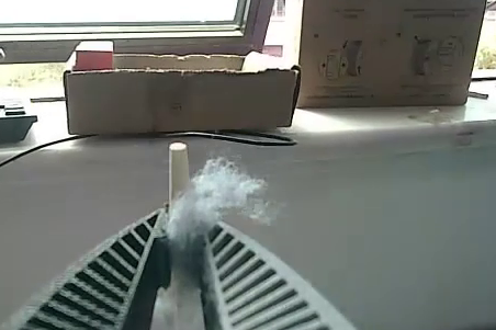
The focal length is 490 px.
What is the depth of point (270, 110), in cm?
39.0
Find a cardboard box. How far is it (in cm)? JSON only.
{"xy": [384, 15], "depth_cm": 45.9}
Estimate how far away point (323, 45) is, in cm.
46.7
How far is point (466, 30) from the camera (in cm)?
46.8
